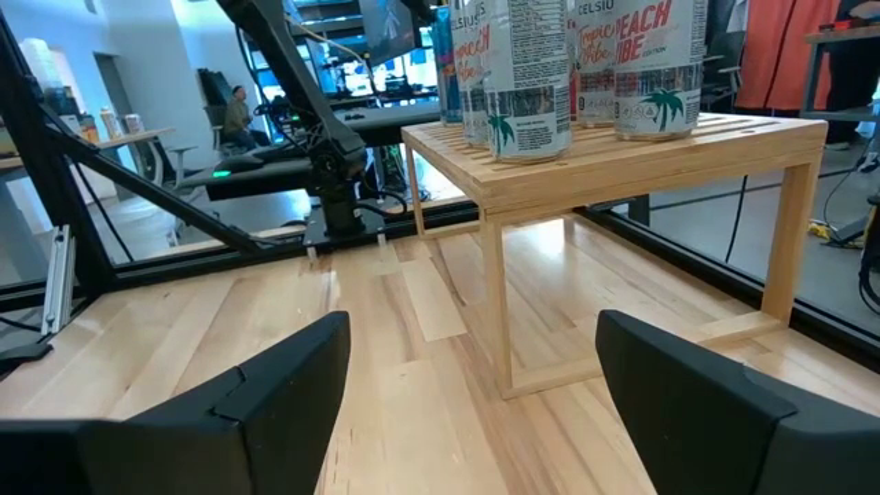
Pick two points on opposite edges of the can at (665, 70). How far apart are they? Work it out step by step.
True size ≈ 5.6 cm
Edges: (615, 70), (701, 70)
Apparent size = 701 - 615 = 86 px
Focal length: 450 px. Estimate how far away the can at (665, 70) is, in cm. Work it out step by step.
Depth = focal length · true size / apparent size = 450 · 5.6 / 86 = 29.3 cm
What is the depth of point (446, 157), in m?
0.355
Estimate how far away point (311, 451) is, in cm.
8.2
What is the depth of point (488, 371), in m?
0.368
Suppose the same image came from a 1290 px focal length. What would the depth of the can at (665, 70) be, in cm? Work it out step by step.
Depth = focal length · true size / apparent size = 1290 · 5.6 / 86 = 84.0 cm
